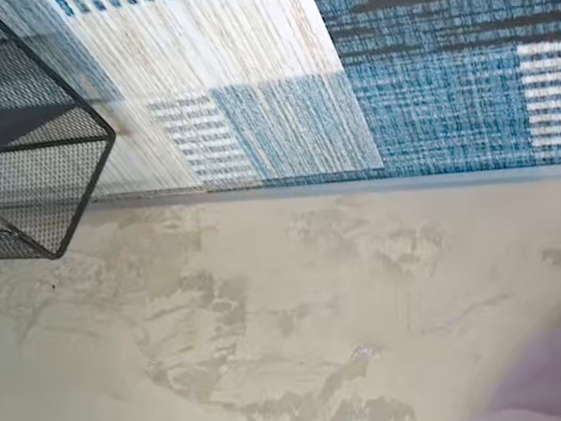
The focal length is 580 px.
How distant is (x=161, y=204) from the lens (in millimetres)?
645

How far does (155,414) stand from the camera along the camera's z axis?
19.65 inches

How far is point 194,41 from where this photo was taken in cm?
49.9

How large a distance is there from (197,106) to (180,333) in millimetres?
186

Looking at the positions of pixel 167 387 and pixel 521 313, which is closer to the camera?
pixel 521 313

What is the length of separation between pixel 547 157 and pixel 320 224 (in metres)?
0.21

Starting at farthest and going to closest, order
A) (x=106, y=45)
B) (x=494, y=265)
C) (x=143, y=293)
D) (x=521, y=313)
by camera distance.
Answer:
(x=143, y=293) > (x=106, y=45) > (x=494, y=265) > (x=521, y=313)

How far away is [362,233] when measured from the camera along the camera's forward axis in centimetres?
50.4

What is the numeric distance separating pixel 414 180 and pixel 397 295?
0.374 feet

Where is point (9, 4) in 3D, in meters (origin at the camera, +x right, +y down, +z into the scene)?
(-0.205, -0.155, 0.529)

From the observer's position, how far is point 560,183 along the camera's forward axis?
0.44m

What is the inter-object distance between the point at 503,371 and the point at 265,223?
26.0 centimetres

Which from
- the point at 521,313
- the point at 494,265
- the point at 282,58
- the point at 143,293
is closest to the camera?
the point at 521,313

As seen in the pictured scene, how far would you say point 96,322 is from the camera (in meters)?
0.58

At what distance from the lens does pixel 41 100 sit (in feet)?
1.93

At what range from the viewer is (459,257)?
44.6 centimetres

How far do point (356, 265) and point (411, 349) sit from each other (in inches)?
3.52

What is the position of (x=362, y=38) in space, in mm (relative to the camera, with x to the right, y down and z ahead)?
(64, -125, 443)

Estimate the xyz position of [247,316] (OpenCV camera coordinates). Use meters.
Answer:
(-0.021, 0.081, 0.512)

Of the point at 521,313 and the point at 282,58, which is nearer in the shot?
the point at 521,313

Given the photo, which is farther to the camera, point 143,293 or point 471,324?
point 143,293

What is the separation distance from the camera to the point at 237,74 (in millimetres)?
514

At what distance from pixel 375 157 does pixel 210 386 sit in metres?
0.23
